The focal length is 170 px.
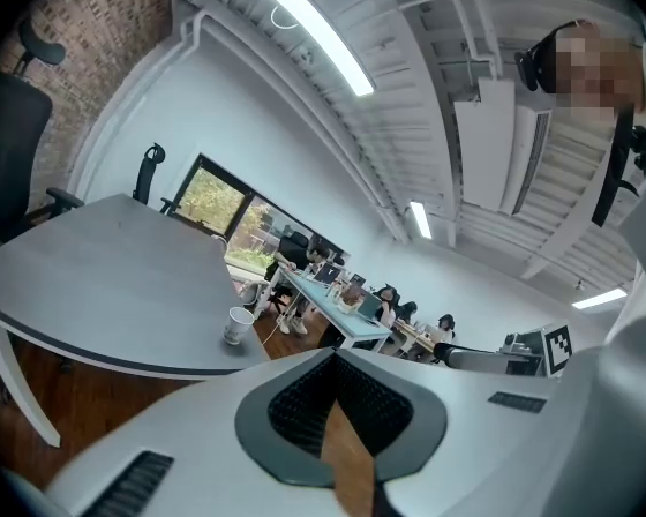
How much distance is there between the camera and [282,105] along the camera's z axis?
1.80m

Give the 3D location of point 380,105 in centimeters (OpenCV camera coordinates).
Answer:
(61.7, -175.3, 154.6)

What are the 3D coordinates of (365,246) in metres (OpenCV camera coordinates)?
(1.018, -0.298, 4.125)

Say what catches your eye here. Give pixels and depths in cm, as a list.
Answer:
- cup (240, 324): 38.5 cm

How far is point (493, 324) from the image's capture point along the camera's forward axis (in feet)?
7.31

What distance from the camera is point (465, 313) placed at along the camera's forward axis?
2.62 m

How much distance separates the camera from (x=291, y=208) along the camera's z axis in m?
2.58

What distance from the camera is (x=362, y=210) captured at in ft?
11.68

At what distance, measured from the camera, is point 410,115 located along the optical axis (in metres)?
1.46

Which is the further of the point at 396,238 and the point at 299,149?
the point at 396,238

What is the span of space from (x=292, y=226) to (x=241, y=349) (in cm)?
257.1

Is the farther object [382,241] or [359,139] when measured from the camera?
[382,241]

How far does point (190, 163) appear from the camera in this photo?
60.84 inches

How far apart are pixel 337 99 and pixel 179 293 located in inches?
101.16

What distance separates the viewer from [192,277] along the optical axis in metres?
0.58

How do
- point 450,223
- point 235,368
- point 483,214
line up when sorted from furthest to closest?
point 450,223, point 483,214, point 235,368

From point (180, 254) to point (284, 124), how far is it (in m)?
2.15

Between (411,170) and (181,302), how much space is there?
2.90 meters
